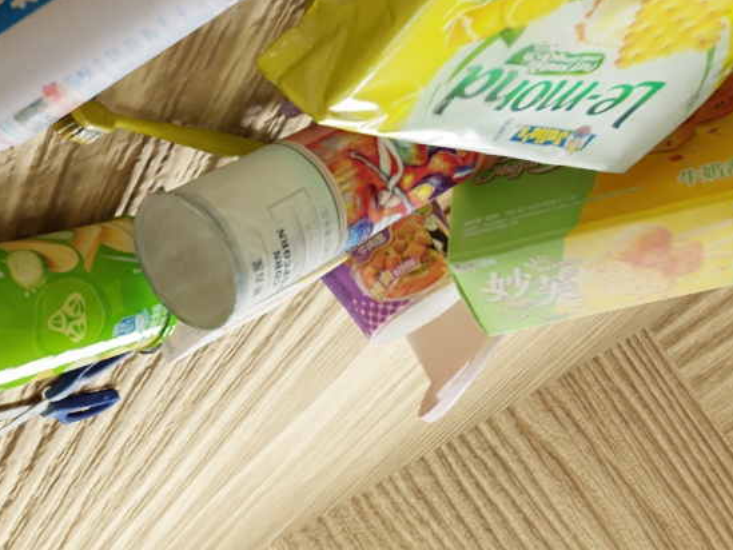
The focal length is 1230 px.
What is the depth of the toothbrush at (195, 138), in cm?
59.5
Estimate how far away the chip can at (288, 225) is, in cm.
64.4
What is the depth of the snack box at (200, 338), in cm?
80.0
